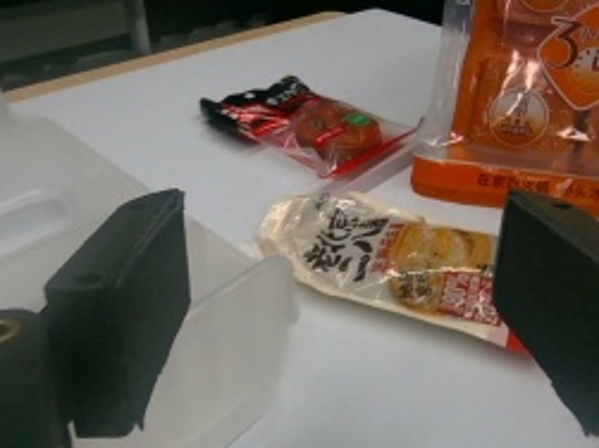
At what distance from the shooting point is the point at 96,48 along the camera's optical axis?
6.160 ft

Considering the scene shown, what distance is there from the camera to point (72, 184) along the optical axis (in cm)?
30.1

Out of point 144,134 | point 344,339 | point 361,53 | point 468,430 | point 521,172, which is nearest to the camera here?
point 468,430

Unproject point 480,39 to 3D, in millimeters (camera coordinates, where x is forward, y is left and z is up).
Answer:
(350, -123, 125)

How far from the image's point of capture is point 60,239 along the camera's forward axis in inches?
11.58

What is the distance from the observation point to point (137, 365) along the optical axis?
79 millimetres

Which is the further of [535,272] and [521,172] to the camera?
[521,172]

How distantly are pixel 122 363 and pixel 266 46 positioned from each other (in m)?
0.540

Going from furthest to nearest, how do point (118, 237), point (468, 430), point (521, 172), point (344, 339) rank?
point (521, 172) → point (344, 339) → point (468, 430) → point (118, 237)

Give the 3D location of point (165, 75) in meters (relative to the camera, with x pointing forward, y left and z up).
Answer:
(0.495, 0.125, 0.140)

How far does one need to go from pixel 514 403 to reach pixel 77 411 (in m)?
0.197

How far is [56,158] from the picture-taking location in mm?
300

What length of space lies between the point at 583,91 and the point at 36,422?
0.369m

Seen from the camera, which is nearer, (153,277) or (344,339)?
(153,277)

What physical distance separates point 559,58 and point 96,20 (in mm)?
1793

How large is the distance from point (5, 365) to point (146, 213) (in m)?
0.039

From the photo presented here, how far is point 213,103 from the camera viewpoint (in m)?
0.405

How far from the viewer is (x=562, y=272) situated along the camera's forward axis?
8.4cm

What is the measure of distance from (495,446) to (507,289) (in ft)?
0.435

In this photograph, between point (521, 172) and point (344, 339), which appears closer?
point (344, 339)

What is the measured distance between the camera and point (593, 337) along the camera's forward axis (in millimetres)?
77

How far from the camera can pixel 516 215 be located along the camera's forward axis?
9.8 centimetres

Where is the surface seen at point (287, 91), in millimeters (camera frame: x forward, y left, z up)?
(447, 10, 113)
